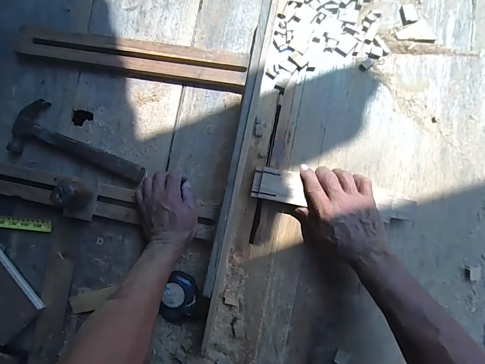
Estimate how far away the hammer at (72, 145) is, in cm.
52.7
